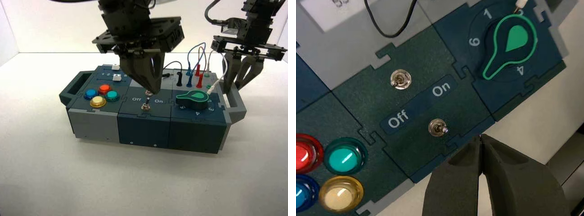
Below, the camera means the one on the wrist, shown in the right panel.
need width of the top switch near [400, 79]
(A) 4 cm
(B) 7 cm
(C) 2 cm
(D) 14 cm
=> C
